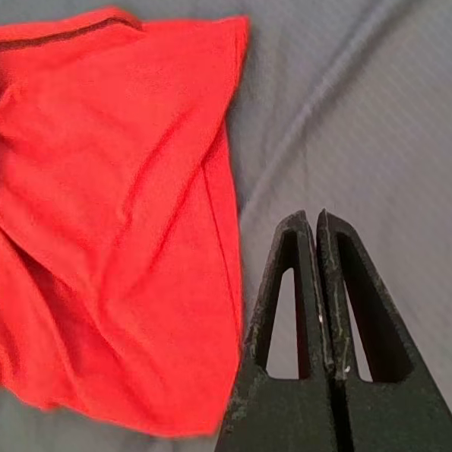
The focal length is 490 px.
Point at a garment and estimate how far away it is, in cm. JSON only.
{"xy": [43, 259], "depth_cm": 36.0}
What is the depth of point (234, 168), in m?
0.354
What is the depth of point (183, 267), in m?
0.324
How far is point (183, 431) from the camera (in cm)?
31.5
